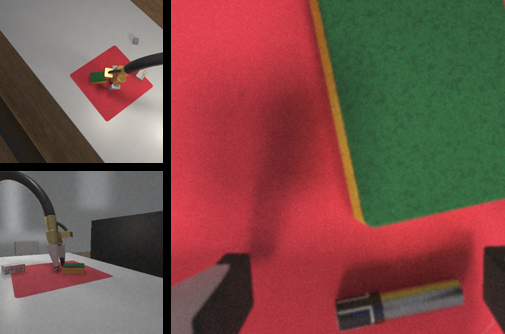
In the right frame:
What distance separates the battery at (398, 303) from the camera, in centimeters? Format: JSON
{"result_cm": 12.8}
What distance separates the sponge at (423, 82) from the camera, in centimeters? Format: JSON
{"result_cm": 11.0}
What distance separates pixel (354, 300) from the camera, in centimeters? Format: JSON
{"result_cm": 12.9}
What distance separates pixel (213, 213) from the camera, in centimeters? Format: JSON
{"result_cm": 13.7}
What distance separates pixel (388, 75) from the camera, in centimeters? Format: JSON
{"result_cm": 10.9}
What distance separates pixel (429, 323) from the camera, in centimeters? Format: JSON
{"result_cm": 13.8}
